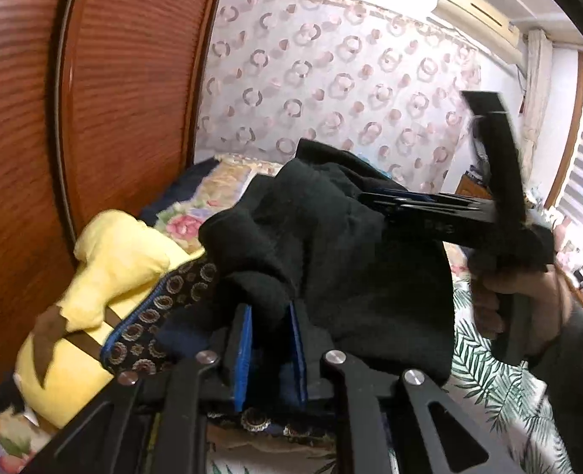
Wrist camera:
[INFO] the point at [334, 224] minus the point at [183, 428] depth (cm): 11.4
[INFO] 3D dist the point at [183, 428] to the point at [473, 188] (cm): 236.4
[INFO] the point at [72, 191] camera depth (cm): 44.0
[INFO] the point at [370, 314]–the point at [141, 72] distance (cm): 81.9
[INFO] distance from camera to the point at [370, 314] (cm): 14.2
